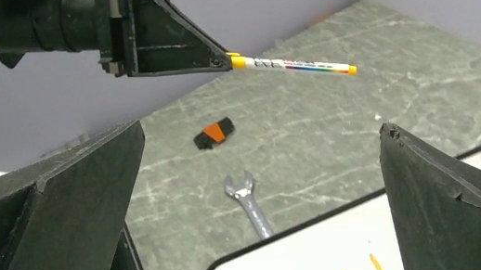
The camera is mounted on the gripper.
[request] Which way is the marker at column 240, row 61 from the fingertips, left or right, and how far? Reply in plain English.
[reply] Should be 0.024 m left.
[request] what's the side-to-side gap from the fingers to the whiteboard at column 328, row 263
Reply in plain English.
[reply] Approximately 0.053 m right.
[request] what depth is the whiteboard at column 328, row 263 at
Reply in plain English.
[reply] Roughly 0.347 m from the viewpoint.
